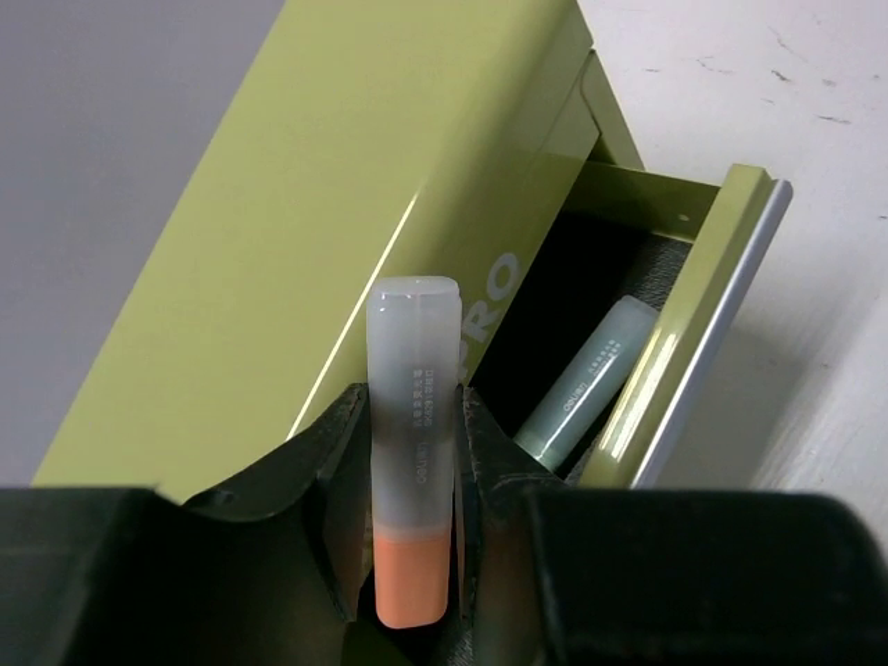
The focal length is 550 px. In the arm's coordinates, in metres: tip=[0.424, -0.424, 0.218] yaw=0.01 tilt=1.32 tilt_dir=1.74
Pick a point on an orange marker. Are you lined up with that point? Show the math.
Orange marker: at (414, 312)
Going straight down, the gripper lands at: (414, 399)
Error right in the picture: about 0.014 m
Error up in the picture: about 0.014 m
Picture right, in the arm's axes = (cos(yaw), sin(yaw)) = (cos(0.01), sin(0.01)) = (1.000, 0.010)
Picture up, in the arm's axes = (-sin(yaw), cos(yaw)) = (-0.010, 1.000)
Move = error right * picture right + error up * picture up = 0.014 * (1.000, 0.010) + 0.014 * (-0.010, 1.000) = (0.014, 0.014) m
Goal = tip + move = (0.424, -0.424) + (0.014, 0.014) = (0.438, -0.410) m
Length of the move = sqrt(0.014^2 + 0.014^2) = 0.01980 m
Lined up (within 0.02 m)? 0.01980 < 0.02, so yes
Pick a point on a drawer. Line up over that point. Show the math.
Drawer: at (676, 243)
Going straight down, the gripper lands at: (414, 399)
Error right in the picture: about 0.065 m
Error up in the picture: about 0.089 m
Picture right, in the arm's axes = (cos(yaw), sin(yaw)) = (cos(0.01), sin(0.01)) = (1.000, 0.010)
Picture up, in the arm's axes = (-sin(yaw), cos(yaw)) = (-0.010, 1.000)
Move = error right * picture right + error up * picture up = 0.065 * (1.000, 0.010) + 0.089 * (-0.010, 1.000) = (0.064, 0.090) m
Goal = tip + move = (0.424, -0.424) + (0.064, 0.090) = (0.488, -0.334) m
Length of the move = sqrt(0.064^2 + 0.090^2) = 0.110 m
Lined up before the move (within 0.02 m)? 0.110 >= 0.02, so no
